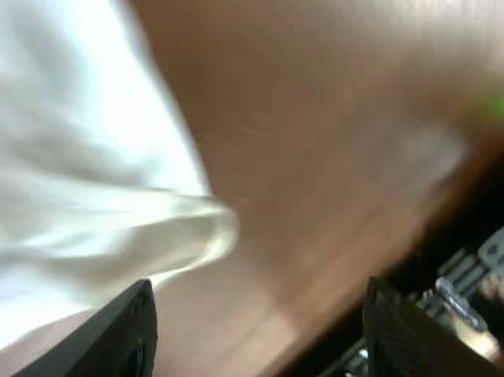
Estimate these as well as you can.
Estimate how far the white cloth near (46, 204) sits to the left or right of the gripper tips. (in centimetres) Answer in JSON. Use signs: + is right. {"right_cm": -9}
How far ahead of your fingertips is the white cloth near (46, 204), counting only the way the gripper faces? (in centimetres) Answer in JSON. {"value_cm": 7}
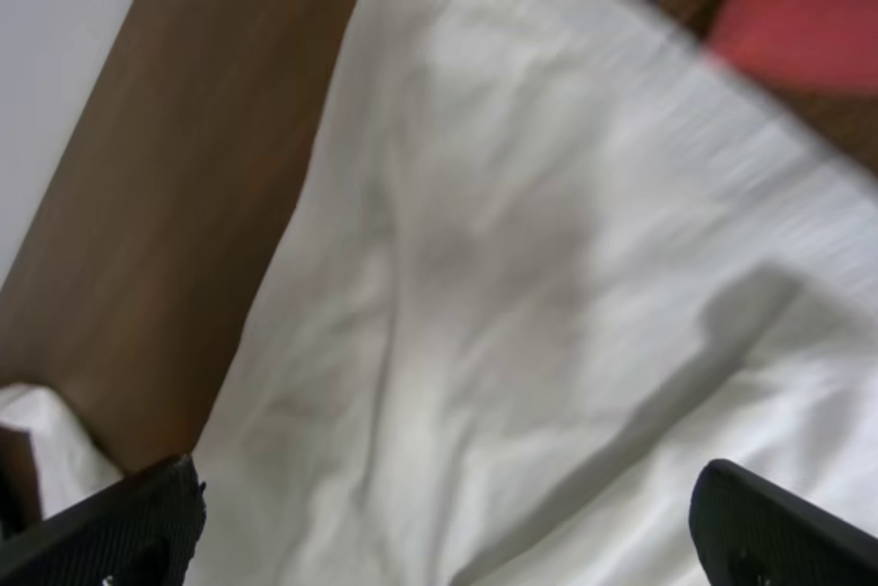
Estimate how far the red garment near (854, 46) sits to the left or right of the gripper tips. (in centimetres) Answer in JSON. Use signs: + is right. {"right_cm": 10}
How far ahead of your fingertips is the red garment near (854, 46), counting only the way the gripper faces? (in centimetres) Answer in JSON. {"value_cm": 7}
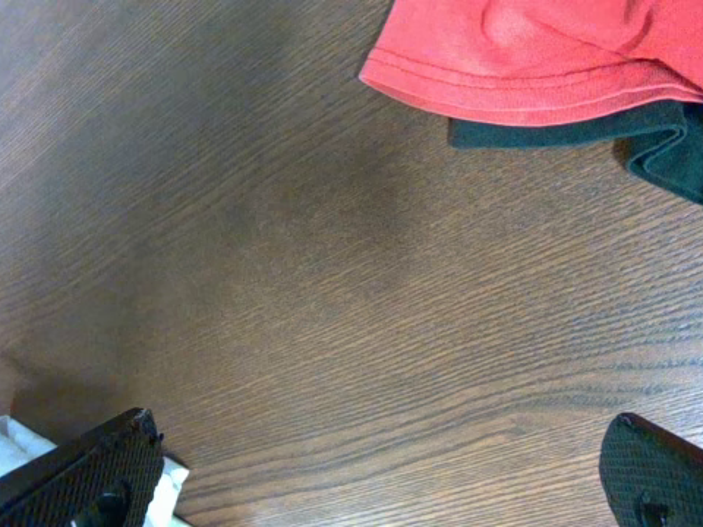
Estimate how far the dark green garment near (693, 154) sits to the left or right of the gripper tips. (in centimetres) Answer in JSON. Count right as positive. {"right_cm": 12}
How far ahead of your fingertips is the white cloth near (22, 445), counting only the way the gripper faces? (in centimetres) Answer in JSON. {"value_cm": 19}
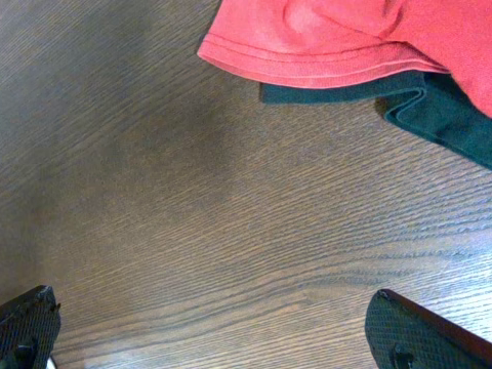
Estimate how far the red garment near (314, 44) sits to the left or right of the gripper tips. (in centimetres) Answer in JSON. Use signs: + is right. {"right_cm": 6}
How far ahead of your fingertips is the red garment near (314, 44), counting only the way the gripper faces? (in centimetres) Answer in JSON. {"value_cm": 15}
